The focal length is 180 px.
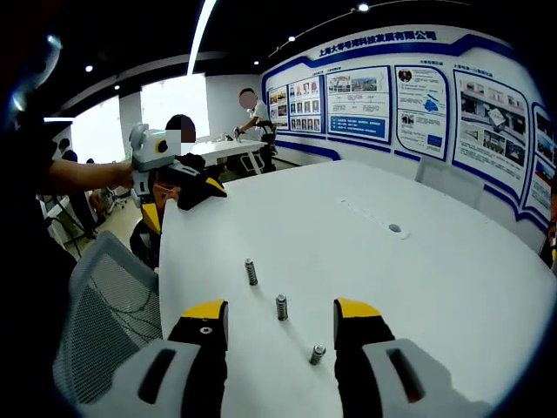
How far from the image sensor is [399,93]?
1437mm

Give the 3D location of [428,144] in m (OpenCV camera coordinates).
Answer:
(1.593, -0.776, 1.406)

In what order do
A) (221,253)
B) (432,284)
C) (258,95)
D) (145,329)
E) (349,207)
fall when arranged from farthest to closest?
(258,95) > (349,207) > (221,253) > (432,284) > (145,329)

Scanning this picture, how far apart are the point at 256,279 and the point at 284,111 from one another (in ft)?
13.270

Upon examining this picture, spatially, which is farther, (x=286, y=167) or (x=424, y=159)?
(x=286, y=167)

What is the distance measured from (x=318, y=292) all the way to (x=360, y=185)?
1.970 ft

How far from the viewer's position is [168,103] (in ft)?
10.296

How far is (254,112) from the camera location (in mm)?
2438

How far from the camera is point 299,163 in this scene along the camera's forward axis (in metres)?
3.757

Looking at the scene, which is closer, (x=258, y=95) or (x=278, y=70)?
(x=278, y=70)

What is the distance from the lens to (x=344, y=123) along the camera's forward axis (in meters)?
2.381

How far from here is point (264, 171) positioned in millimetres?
2735

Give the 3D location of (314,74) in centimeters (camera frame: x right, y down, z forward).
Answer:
(55.9, -239.9, 241.3)

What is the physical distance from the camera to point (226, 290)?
31.1 cm

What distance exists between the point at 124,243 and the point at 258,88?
14.931ft

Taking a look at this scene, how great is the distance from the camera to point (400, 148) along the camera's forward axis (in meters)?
1.753

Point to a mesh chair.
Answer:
[105,297]

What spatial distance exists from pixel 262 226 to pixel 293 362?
358 mm
